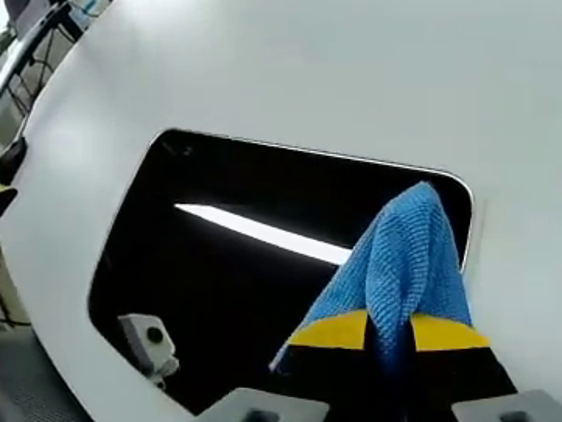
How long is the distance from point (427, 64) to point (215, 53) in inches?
7.44

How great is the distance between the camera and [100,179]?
0.267 m

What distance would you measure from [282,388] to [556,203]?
141 mm

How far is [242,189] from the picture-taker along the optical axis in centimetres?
18.7

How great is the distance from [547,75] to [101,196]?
34.4 centimetres

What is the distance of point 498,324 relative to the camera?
0.108 meters

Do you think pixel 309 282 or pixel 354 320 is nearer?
pixel 354 320

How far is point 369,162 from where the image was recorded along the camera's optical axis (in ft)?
0.524

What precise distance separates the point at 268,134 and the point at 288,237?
7.1 cm

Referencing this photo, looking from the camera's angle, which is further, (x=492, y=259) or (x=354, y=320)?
(x=492, y=259)

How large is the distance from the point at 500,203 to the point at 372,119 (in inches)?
3.33

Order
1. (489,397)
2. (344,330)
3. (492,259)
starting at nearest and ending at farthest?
(489,397) → (344,330) → (492,259)

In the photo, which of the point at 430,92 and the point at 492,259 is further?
the point at 430,92

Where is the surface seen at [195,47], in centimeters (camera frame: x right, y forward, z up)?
(-9.5, 29.4, 15.7)

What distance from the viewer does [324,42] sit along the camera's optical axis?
218 millimetres

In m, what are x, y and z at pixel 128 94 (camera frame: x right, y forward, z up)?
(-0.172, 0.312, 0.115)

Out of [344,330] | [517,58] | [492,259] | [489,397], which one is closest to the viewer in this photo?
[489,397]

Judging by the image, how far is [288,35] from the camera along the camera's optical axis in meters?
0.241

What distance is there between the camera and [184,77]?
10.81 inches

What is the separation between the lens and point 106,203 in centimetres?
24.8

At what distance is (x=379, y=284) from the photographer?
9.7cm

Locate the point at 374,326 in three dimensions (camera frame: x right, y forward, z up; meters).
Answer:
(0.027, 0.094, -0.036)

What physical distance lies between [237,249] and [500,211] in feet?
0.433
